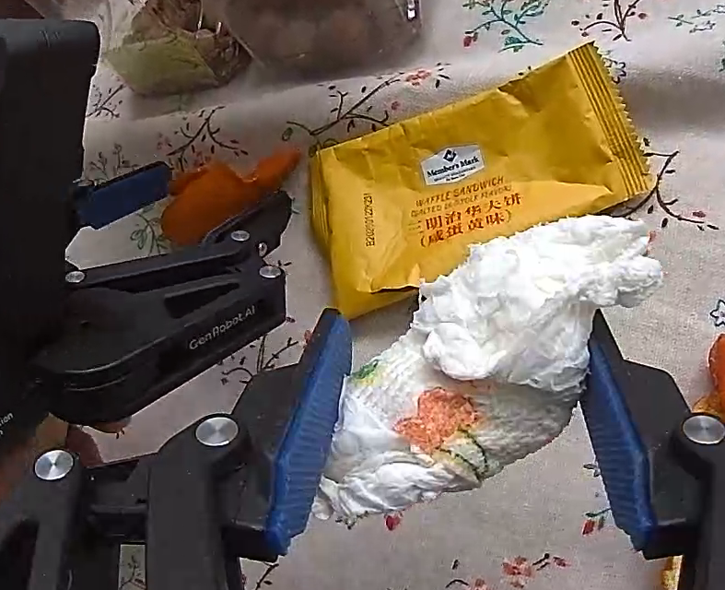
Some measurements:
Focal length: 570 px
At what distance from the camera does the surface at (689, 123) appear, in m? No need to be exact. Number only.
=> 0.18
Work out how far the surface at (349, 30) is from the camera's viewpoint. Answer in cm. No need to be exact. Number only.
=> 22
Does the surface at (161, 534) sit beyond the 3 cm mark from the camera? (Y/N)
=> Y
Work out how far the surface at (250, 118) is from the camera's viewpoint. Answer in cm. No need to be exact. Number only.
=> 25
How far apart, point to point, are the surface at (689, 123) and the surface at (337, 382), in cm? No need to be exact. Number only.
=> 16
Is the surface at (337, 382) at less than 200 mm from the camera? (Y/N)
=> Y
